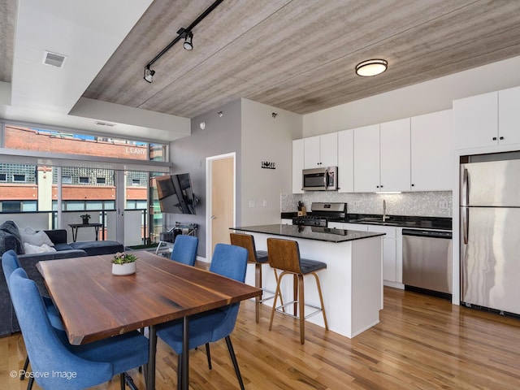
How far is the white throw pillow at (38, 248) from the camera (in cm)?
332.8
